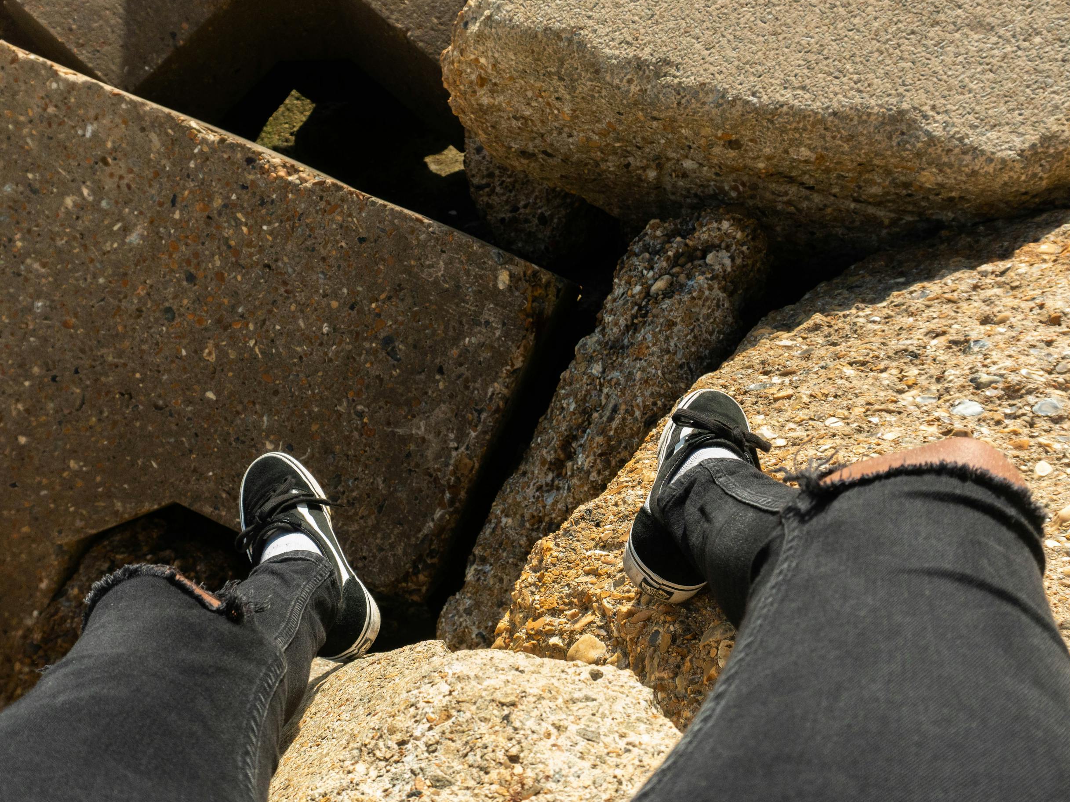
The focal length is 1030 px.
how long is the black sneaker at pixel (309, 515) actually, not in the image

0.9ft.

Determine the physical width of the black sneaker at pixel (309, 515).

0.3ft.

